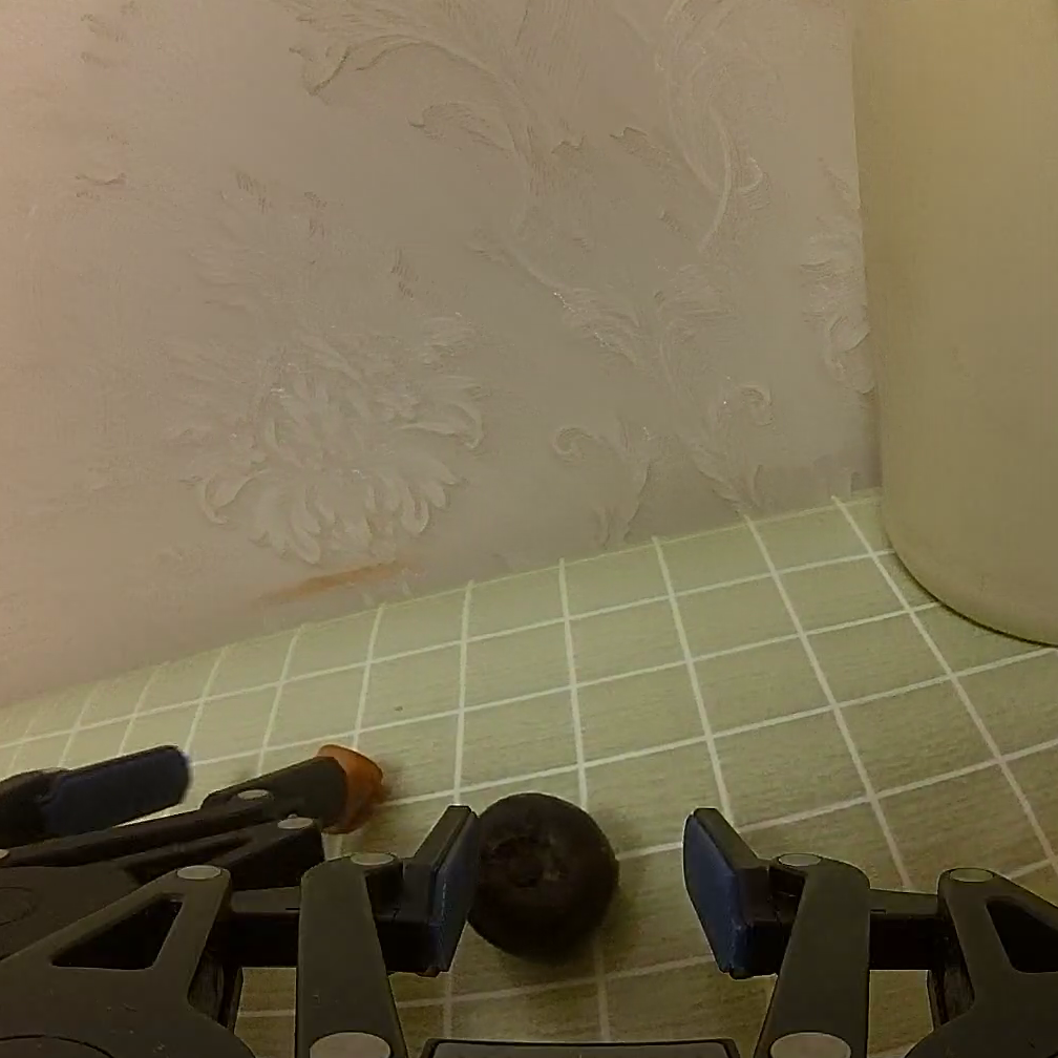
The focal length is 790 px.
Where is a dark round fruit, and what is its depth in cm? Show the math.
Pixel: (549, 862)
Edges: (536, 959), (554, 798)
Size in pixels = √((554 - 536)² + (959 - 798)²) = 162 px
True size ≈ 3.8 cm
Distance from the camera = focal length · true size / size in pixels = 790 · 3.8 / 162 = 18.5 cm
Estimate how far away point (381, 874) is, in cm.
9.5
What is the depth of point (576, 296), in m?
0.272
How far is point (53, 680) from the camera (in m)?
0.359
